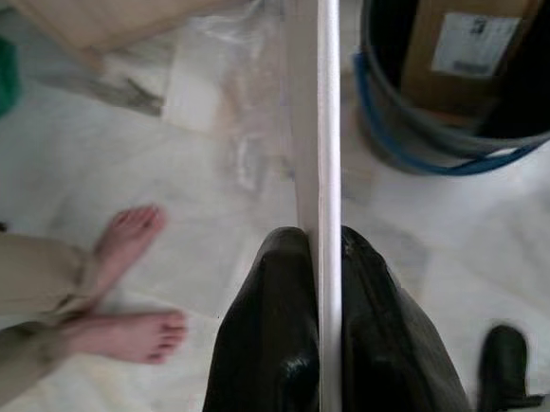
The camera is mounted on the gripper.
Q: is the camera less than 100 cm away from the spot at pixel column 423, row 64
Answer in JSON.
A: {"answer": true}
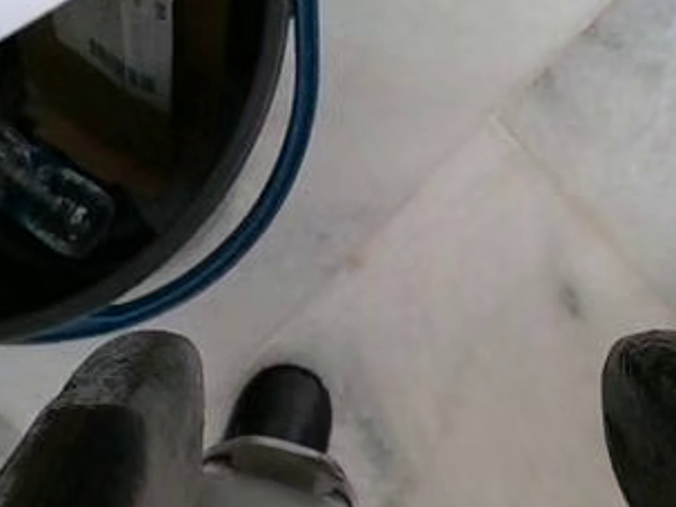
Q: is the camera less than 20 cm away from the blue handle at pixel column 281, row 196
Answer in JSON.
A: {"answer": false}
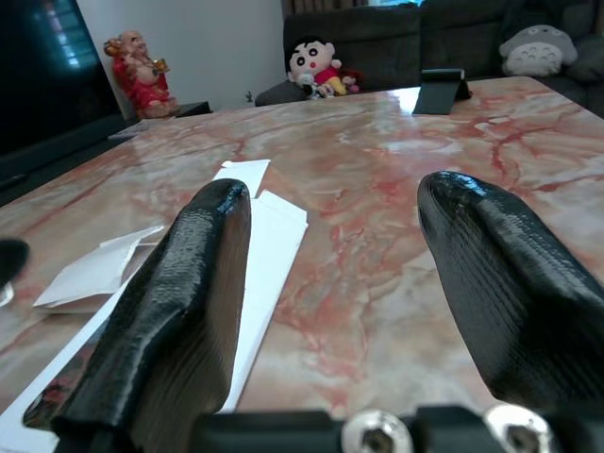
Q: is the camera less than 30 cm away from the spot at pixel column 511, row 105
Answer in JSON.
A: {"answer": false}
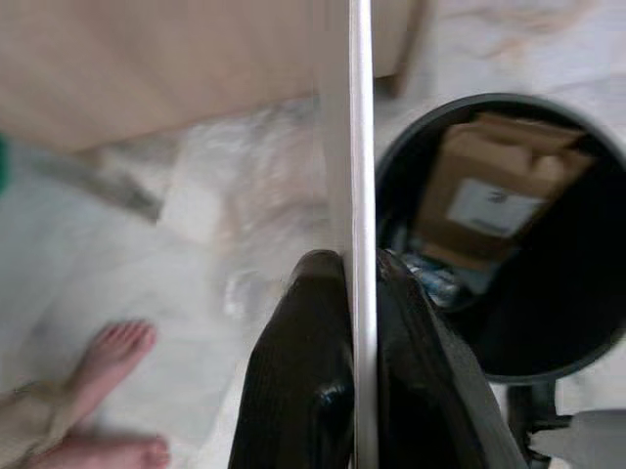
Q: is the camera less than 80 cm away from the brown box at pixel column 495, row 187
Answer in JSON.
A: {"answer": true}
